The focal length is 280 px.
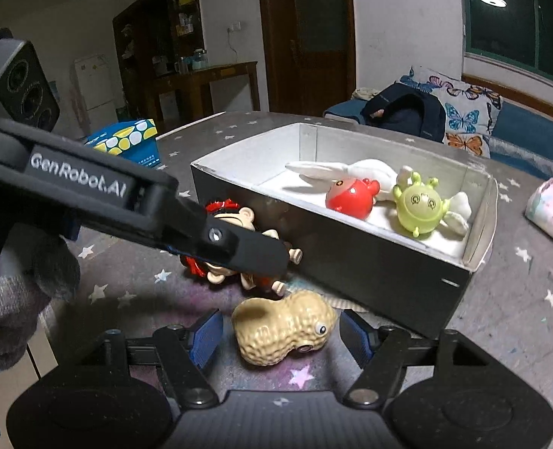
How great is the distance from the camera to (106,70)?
336.2 centimetres

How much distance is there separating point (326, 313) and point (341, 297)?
7.5 centimetres

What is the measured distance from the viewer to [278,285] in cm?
21.6

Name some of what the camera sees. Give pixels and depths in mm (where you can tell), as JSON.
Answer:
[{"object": "doll", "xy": [235, 218]}, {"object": "peanut", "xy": [285, 332], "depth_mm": 145}, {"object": "red toy", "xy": [351, 196], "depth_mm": 262}, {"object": "box", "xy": [356, 256], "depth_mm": 191}, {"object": "green toy", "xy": [421, 207], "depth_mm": 248}, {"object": "white rabbit", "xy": [337, 169], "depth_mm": 327}]

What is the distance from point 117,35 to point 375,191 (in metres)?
5.216

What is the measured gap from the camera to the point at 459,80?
1.317 m

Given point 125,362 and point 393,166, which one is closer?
point 125,362

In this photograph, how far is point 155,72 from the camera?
12.186ft

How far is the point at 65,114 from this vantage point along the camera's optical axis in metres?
3.213

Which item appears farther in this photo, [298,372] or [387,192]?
[387,192]

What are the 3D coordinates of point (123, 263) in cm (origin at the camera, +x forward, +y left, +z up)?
(28.1, 17.2, -4.1)

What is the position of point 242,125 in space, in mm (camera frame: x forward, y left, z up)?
(678, 85, 250)

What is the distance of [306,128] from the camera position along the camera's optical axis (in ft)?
1.308

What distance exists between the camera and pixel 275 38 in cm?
218.0

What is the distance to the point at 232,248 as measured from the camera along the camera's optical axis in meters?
0.117

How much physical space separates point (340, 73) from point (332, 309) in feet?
8.021

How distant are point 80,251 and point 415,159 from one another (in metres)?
0.444

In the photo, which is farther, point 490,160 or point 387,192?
point 490,160
